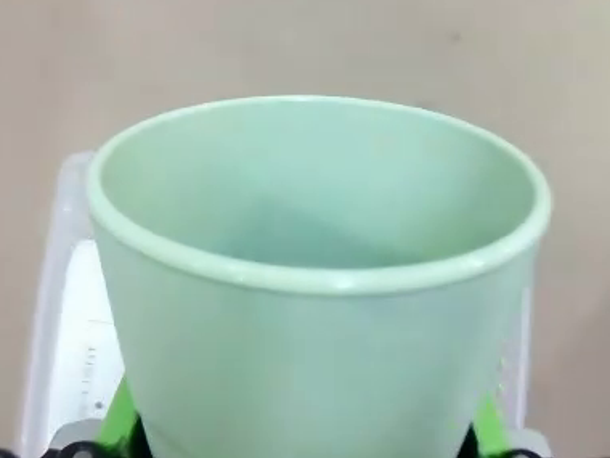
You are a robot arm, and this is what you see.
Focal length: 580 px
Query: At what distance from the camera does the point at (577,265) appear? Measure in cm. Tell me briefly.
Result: The point at (577,265) appears at a camera distance of 35.3 cm.
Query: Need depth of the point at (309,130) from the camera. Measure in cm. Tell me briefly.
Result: Along the camera's viewing axis, the point at (309,130) is 12.7 cm out.
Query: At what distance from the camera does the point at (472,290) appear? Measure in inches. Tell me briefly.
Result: The camera sees the point at (472,290) at a depth of 2.8 in.
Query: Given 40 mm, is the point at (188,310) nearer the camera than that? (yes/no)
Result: no
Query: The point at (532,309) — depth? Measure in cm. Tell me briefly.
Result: Seen from the camera, the point at (532,309) lies at a depth of 33.8 cm.
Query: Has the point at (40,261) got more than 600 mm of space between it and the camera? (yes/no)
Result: no
